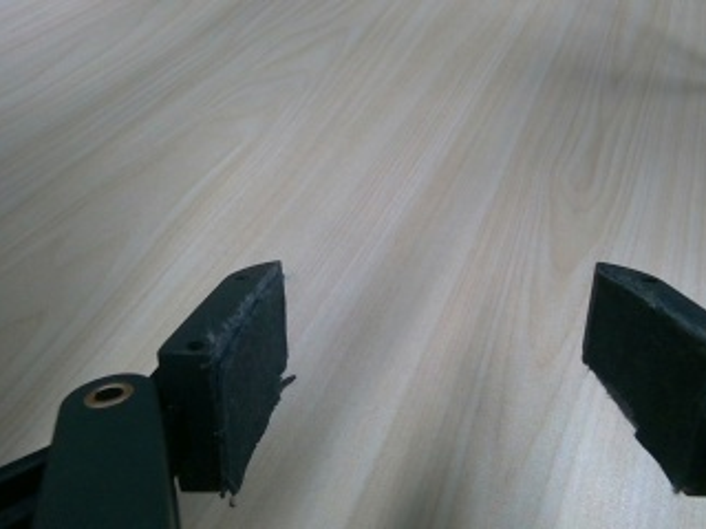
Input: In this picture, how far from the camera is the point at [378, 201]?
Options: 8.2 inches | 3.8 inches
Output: 8.2 inches
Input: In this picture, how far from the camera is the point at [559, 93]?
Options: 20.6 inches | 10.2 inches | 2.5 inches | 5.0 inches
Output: 10.2 inches
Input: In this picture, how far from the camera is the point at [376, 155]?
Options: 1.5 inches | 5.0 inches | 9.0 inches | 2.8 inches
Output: 9.0 inches
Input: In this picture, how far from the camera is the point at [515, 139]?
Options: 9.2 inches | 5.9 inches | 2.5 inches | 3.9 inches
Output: 9.2 inches
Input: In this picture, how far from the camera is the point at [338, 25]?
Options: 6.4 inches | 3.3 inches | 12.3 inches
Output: 12.3 inches
